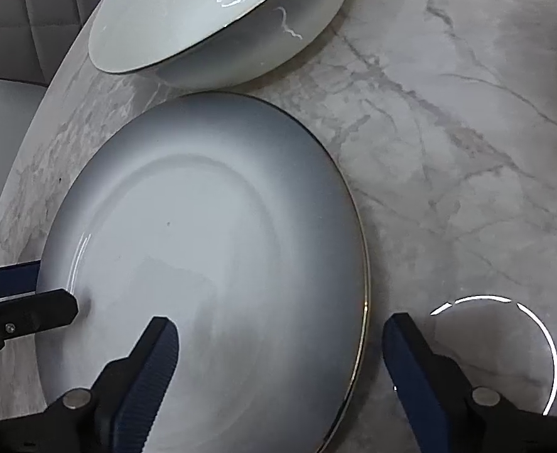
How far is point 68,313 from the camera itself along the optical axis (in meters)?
0.18

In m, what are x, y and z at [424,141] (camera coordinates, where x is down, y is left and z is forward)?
(-0.035, -0.060, 0.147)

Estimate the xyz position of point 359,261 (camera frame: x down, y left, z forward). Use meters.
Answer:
(0.012, -0.028, 0.130)

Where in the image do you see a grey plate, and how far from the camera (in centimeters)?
(213, 290), 16.2 centimeters

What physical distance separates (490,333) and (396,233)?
52 mm

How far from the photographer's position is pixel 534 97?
129 mm

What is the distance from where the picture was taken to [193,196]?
18.0 cm

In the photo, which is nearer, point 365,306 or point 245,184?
point 365,306

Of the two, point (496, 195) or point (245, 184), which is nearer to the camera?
point (496, 195)

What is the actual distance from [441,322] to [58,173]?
11.06 inches

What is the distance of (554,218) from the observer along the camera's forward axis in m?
0.12

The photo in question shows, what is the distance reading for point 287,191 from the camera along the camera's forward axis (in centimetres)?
15.2

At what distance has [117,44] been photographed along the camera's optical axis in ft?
0.60

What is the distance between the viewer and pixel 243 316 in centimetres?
15.1

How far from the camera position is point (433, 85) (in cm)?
15.2

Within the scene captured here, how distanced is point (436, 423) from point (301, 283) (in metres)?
0.08

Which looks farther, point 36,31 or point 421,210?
point 36,31

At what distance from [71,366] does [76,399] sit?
0.14 metres
